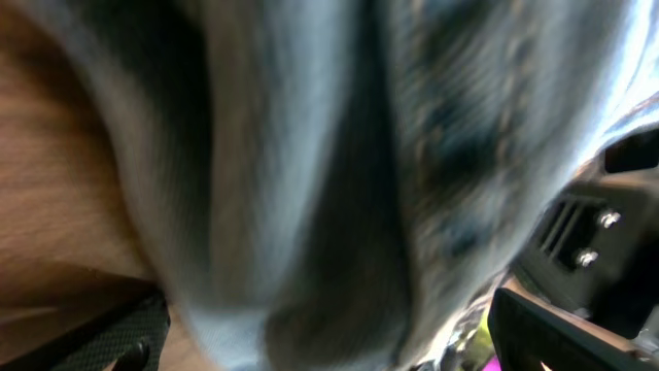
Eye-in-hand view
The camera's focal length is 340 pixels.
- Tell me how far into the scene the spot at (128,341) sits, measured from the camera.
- 7.8 centimetres.
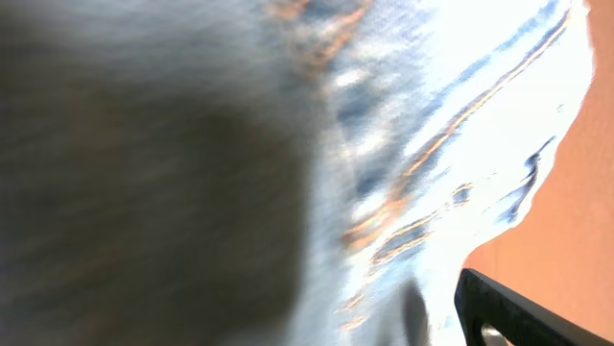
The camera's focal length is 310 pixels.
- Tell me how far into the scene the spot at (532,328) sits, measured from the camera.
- 6.4 centimetres.
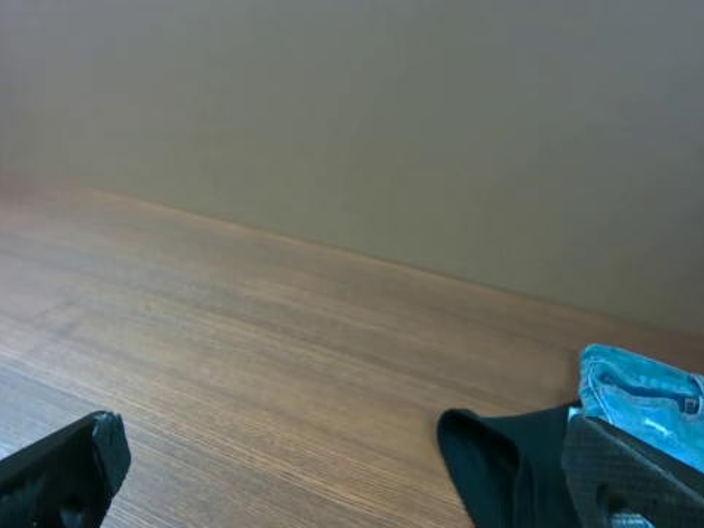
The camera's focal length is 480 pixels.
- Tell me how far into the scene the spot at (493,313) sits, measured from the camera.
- 55.7 centimetres.
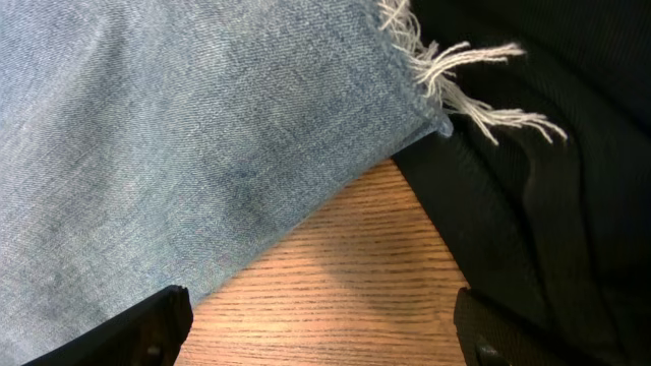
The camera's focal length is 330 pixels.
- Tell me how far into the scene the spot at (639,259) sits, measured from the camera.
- 9.3 centimetres.
